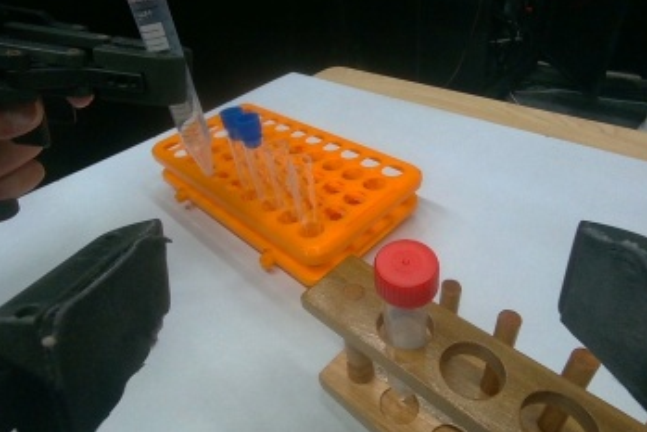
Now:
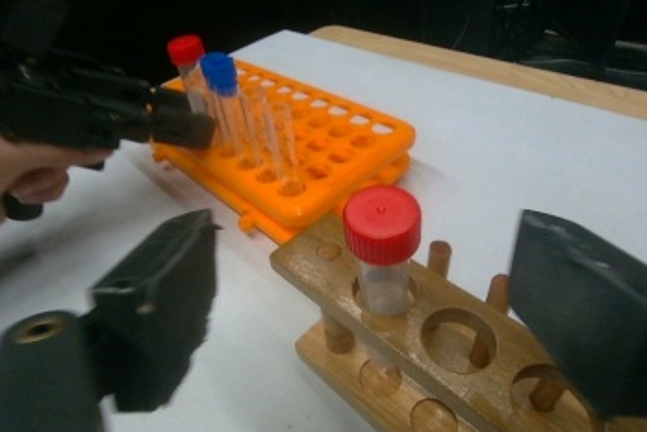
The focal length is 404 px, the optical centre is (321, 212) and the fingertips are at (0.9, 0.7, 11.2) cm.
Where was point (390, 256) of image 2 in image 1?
[414, 301]
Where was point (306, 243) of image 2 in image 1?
[333, 284]
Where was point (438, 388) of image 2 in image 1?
[456, 413]
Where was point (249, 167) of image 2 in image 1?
[270, 209]
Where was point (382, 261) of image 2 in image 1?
[408, 305]
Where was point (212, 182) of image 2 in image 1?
[232, 221]
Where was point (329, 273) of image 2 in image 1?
[355, 311]
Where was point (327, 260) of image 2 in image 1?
[352, 300]
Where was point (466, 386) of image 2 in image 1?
[480, 411]
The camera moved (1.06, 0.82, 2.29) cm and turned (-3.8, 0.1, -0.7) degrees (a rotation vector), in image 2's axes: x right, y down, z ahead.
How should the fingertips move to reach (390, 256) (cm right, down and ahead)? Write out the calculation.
Match in image 1: (414, 301)
Lens distortion: small
With the camera's turn undone = (414, 301) rotated by (3.8, -0.1, 0.7) degrees = (411, 274)
Disparity in x = 411 - 390 = 21 px
Pixels from centre = 411 - 321 = 90 px
Depth = (focal length * move right - pixels from centre * move ahead) / disparity = (404 * 1.06 - 90 * 2.29) / 21 = (428.24 - 206.1) / 21 = 222.14 / 21 = 10.6 cm
Right of the camera = (x - centre x) * depth / focal length = (390 - 321) * 10.6 / 404 = 1.8 cm
Down from the camera = (y - centre y) * depth / focal length = (256 - 212) * 10.6 / 404 = 1.2 cm
From the fingertips = (right, down, depth) - fingertips = (1.8, 1.2, 10.6) - (0.9, 0.7, 11.2) = (0.9, 0.5, -0.6) cm
Between the fingers? yes
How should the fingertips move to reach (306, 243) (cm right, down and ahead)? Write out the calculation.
Match in image 1: (333, 284)
Lens distortion: small
With the camera's turn undone = (333, 284) rotated by (3.8, -0.1, 0.7) degrees = (331, 257)
Disparity in x = 331 - 306 = 25 px
Pixels from centre = 331 - 321 = 10 px
Depth = (focal length * move right - pixels from centre * move ahead) / disparity = (404 * 1.06 - 10 * 2.29) / 25 = (428.24 - 22.9) / 25 = 405.34 / 25 = 16.2 cm
Right of the camera = (x - centre x) * depth / focal length = (306 - 321) * 16.2 / 404 = -0.6 cm
Down from the camera = (y - centre y) * depth / focal length = (243 - 212) * 16.2 / 404 = 1.2 cm
From the fingertips = (right, down, depth) - fingertips = (-0.6, 1.2, 16.2) - (0.9, 0.7, 11.2) = (-1.5, 0.5, 5.0) cm
Between the fingers? no
